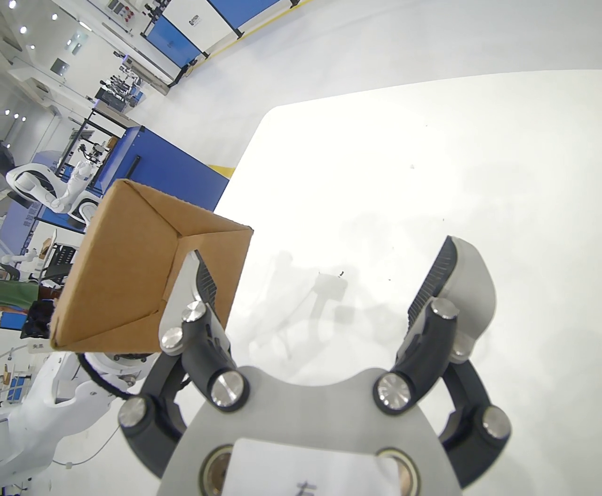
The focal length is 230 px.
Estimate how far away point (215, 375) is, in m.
0.066
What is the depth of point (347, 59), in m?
1.684
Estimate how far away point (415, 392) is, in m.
0.060
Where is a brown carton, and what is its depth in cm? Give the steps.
Location: (141, 235)
Endpoints: (126, 352), (186, 203)
Size in pixels = √((186 − 126)² + (352 − 203)²) = 161 px
Actual size ≈ 8.7 cm
Distance from the camera = focal length × actual size / size in pixels = 230 × 8.7 / 161 = 12.4 cm
